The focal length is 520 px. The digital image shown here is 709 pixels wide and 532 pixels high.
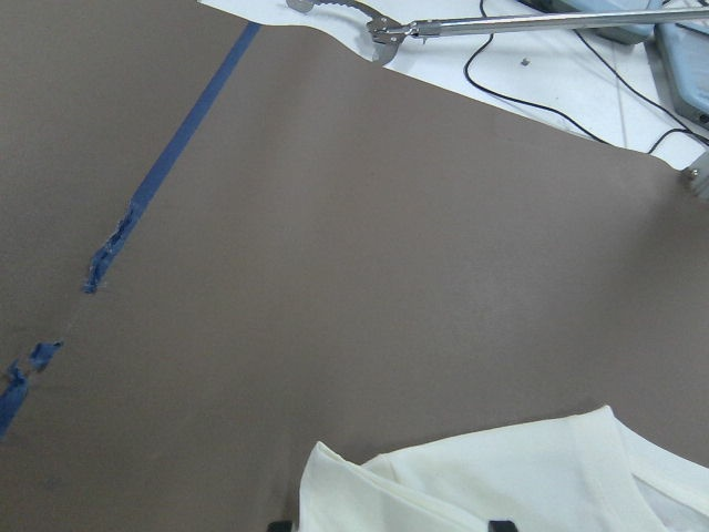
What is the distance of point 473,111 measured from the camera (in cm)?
40.3

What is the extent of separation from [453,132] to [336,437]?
243 millimetres

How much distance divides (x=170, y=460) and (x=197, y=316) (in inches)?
2.74

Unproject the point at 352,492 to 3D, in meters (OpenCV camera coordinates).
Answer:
(-0.001, 0.097, 0.222)

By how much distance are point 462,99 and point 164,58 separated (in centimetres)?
22.3

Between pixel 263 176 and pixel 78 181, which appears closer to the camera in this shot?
pixel 78 181

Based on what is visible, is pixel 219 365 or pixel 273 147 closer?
pixel 219 365

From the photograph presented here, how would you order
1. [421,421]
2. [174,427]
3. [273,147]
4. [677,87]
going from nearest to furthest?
[174,427]
[421,421]
[273,147]
[677,87]

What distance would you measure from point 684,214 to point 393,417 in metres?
0.30

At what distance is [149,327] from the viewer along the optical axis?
0.25m

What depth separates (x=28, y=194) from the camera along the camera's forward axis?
0.893ft

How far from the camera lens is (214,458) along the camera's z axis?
226 millimetres

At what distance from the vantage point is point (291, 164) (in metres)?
0.33

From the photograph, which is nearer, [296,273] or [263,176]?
[296,273]

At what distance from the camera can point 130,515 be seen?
0.21 metres

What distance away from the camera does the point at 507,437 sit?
0.26m

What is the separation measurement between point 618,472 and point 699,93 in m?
0.61

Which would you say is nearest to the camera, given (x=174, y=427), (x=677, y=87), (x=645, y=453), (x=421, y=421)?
(x=174, y=427)

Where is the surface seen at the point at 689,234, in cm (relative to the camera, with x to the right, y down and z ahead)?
(25.2, -2.6, 38.6)

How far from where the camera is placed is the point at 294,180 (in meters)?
0.32

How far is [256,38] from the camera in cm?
38.7

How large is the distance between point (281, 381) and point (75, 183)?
15.9 centimetres

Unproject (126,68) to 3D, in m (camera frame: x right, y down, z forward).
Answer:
(-0.150, -0.132, 0.339)
